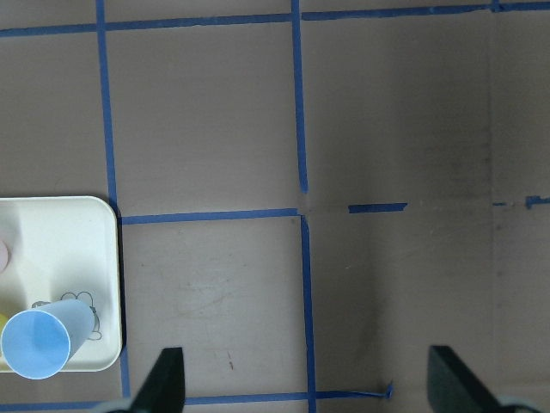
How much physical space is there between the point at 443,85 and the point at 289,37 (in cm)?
20.1

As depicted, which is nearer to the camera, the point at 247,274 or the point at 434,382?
the point at 434,382

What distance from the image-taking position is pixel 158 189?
0.502 meters

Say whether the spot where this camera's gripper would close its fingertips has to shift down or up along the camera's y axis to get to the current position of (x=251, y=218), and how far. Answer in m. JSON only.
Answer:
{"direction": "up", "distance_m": 0.043}

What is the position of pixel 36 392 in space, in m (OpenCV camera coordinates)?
(-0.316, 0.244, 0.516)

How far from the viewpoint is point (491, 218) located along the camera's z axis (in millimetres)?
504

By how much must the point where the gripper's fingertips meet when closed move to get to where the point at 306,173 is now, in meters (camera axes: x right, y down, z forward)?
(0.023, -0.100, 0.340)

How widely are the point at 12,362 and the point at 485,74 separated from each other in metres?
0.645

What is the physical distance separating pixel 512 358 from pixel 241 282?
364 millimetres

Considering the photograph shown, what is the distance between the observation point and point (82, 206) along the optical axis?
0.500m

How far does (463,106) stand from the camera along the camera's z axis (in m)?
0.496

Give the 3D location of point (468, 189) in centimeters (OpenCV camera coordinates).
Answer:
(24.0, -2.1, 50.2)

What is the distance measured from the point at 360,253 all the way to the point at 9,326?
0.409 metres

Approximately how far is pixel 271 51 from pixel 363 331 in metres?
0.373

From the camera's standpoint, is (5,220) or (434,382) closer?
(434,382)

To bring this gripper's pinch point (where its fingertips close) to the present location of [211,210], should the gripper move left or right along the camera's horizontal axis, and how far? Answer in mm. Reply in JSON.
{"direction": "left", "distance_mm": 96}

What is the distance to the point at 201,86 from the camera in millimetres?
495

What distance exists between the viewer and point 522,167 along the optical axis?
500mm

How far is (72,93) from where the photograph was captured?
49.6 cm

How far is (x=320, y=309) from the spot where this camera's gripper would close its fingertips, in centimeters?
36.0

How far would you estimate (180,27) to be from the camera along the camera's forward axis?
49.1 cm

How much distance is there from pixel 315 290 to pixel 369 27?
33.4 cm

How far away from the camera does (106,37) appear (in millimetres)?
492

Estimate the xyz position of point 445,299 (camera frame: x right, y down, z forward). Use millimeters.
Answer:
(214, 120, 509)
